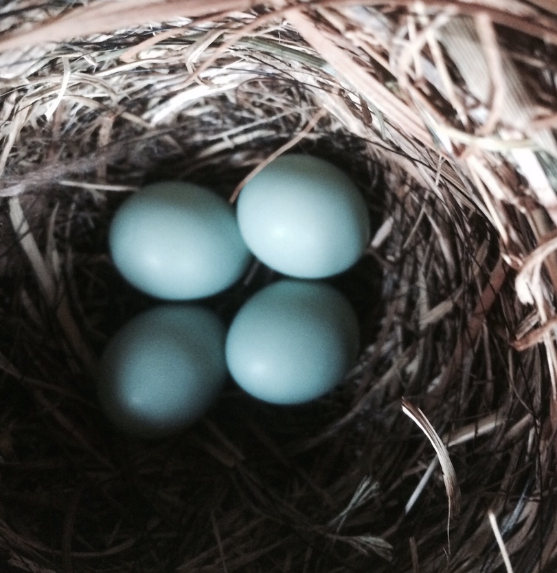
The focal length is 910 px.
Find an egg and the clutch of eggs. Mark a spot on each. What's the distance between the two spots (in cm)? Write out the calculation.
Egg: pixel (177, 242), depth ≈ 12.6 cm
Clutch of eggs: pixel (209, 264), depth ≈ 12.8 cm
Difference in the image plane ≈ 0.5 cm
Depth difference = 12.8 - 12.6 = 0.2 cm
Straight-line distance = √(difference in the image plane² + depth difference²) = √(0.5² + 0.2²) = 0.5 cm
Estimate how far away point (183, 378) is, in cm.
12.5
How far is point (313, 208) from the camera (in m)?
0.124
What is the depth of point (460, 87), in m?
0.094
